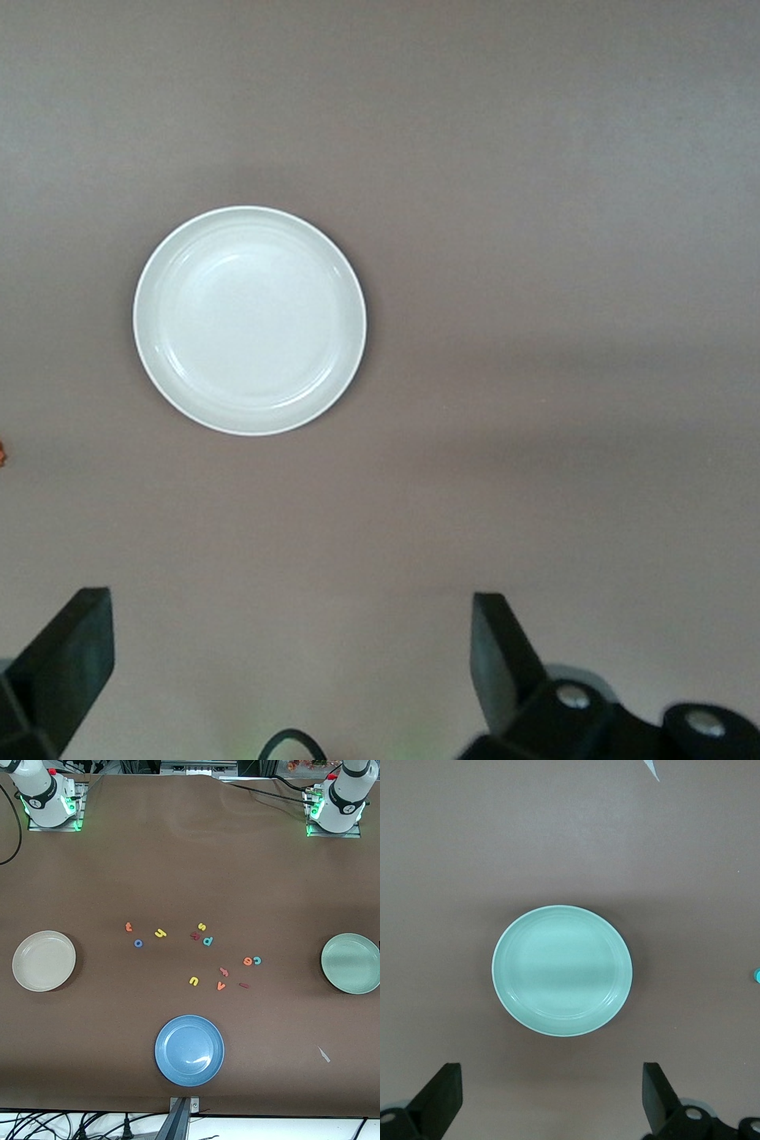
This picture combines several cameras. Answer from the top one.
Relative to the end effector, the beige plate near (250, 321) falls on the left.
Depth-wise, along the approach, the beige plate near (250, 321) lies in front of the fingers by 15.5 in.
